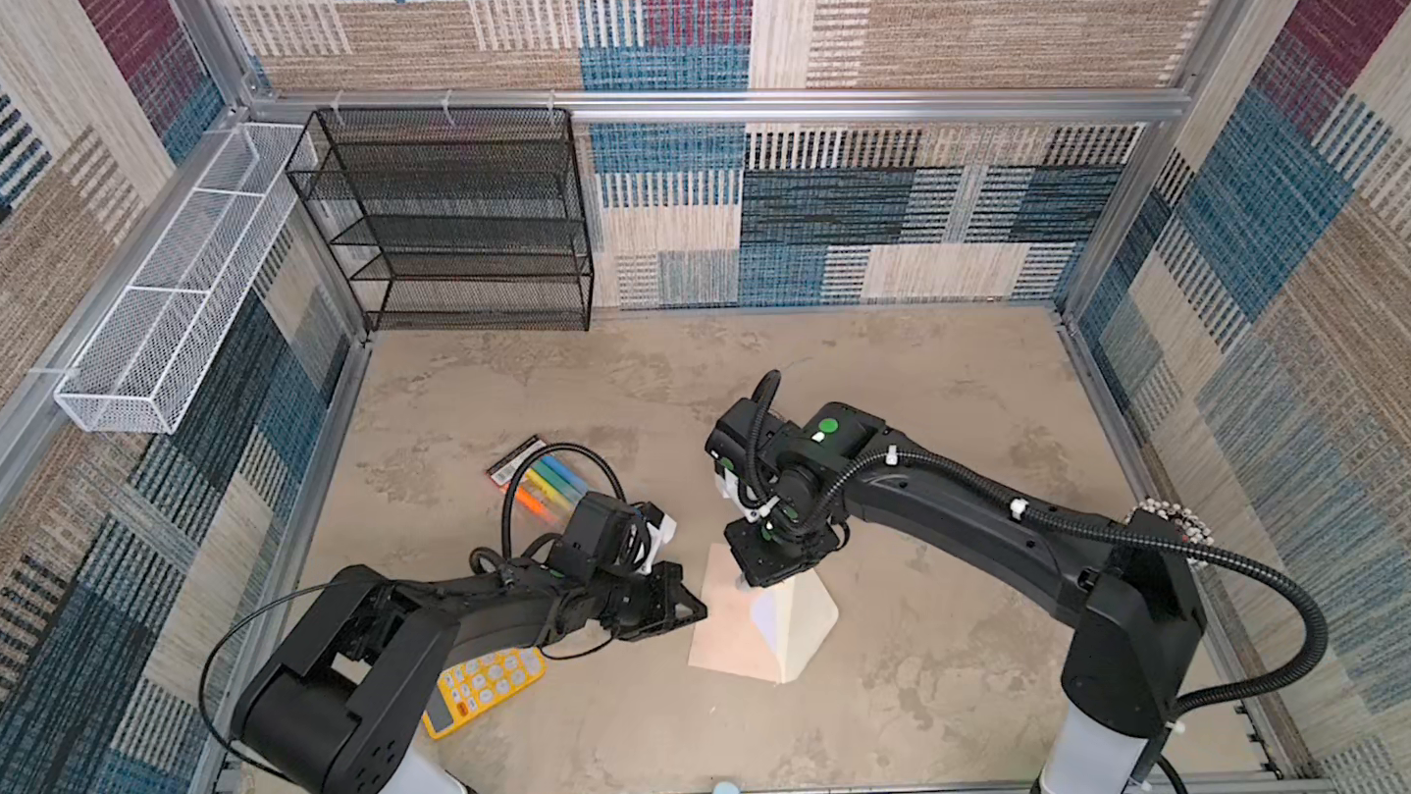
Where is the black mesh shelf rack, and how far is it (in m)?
(437, 218), 1.112 m
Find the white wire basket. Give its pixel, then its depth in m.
(137, 371), 0.711 m
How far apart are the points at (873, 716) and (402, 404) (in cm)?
77.9
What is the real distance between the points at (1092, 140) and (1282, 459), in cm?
47.9
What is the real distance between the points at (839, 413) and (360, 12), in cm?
73.5
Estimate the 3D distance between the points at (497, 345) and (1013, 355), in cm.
82.2
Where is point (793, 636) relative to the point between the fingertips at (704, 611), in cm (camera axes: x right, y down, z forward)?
10.7, 3.1, 0.7
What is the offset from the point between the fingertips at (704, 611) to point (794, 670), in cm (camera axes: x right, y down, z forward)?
10.4, 6.1, -2.2
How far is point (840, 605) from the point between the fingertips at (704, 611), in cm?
16.2
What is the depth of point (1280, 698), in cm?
84.9
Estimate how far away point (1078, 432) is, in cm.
108.0
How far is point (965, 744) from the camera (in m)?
0.816
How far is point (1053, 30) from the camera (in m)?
0.906
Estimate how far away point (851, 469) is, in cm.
56.1
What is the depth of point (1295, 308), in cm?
80.4
